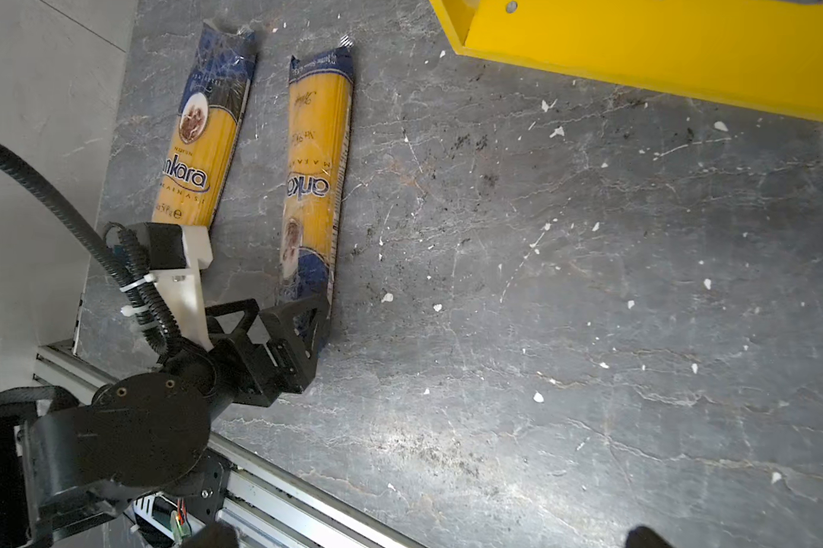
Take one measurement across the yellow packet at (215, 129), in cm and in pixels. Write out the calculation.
Real size ≈ 6.9 cm
Edge pixels: (177, 119), (237, 135)
Size in pixels = √((237 - 177)² + (135 - 119)²) = 62 px
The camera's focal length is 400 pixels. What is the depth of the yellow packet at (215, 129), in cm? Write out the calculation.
Distance = focal length × real size / size in pixels = 400 × 6.9 / 62 = 44.5 cm
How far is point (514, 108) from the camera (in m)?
0.340
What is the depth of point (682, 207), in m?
0.290
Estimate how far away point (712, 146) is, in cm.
28.4
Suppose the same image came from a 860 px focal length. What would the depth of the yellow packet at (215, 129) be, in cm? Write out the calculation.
Distance = focal length × real size / size in pixels = 860 × 6.9 / 62 = 95.7 cm
